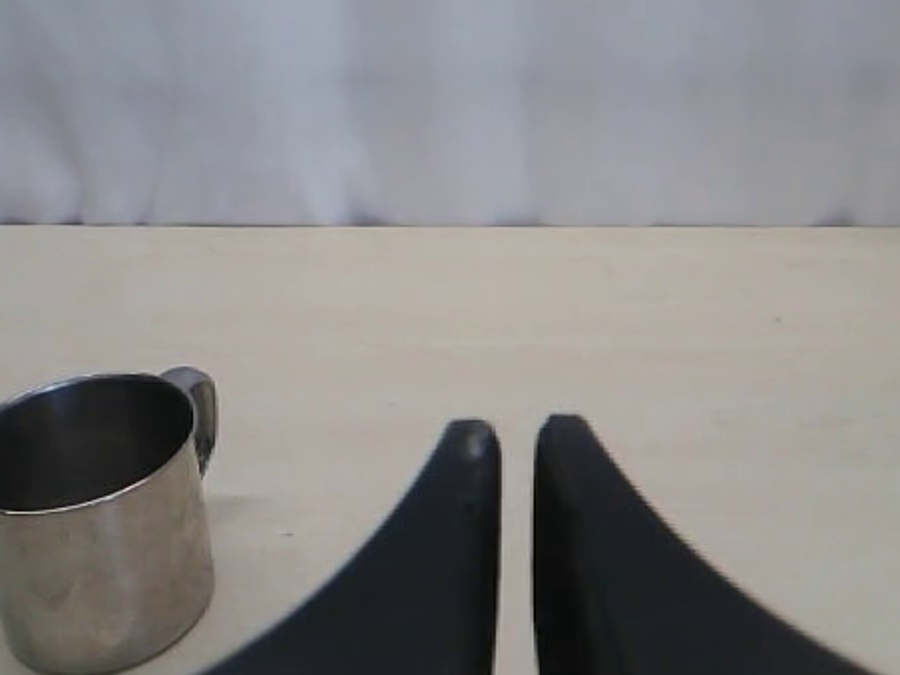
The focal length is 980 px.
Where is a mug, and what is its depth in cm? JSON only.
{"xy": [76, 478], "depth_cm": 40.2}
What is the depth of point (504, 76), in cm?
67.2
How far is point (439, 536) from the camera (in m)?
0.086
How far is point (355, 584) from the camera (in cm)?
7.8
